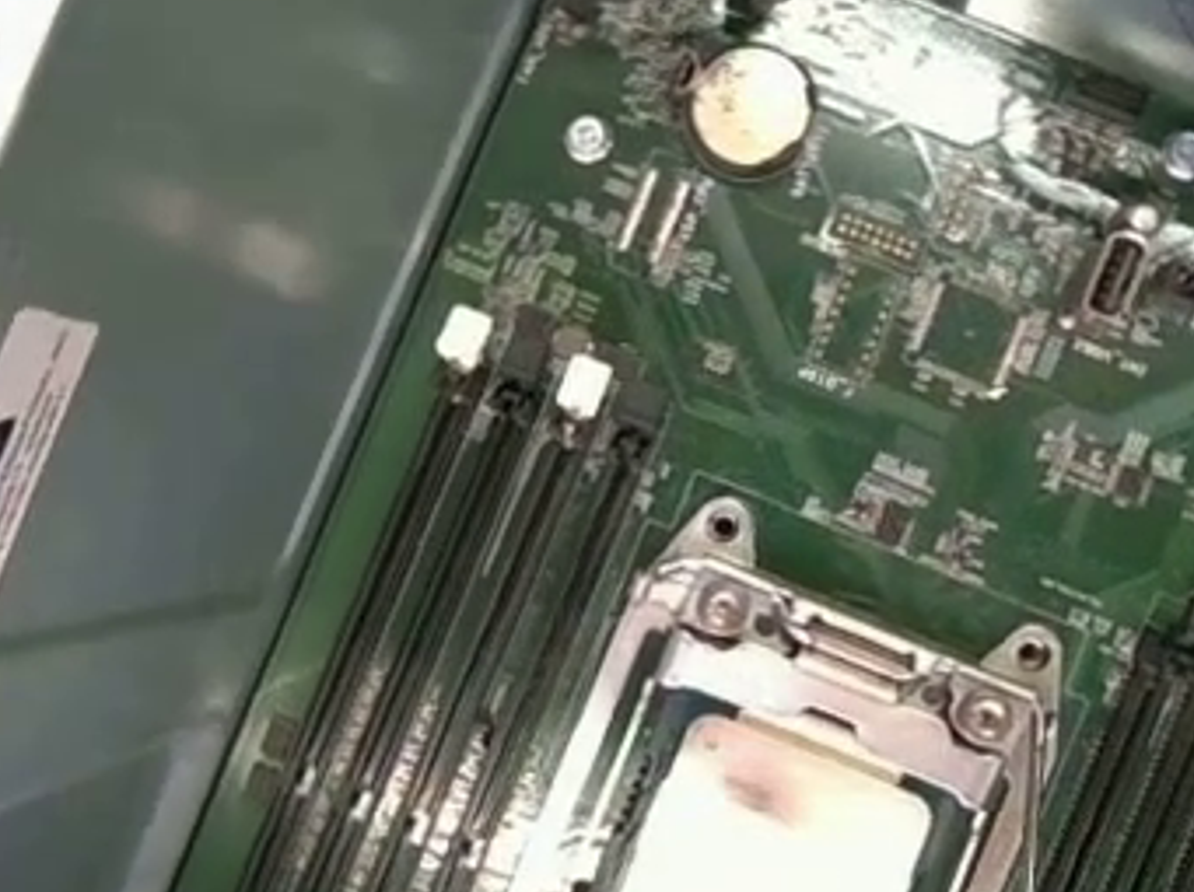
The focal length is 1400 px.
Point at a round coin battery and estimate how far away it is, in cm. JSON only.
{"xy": [740, 110], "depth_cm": 23.0}
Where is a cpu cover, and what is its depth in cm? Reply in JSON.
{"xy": [852, 652], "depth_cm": 22.7}
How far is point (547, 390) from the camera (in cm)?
23.0
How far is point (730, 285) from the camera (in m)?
0.235
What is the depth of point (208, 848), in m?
0.235
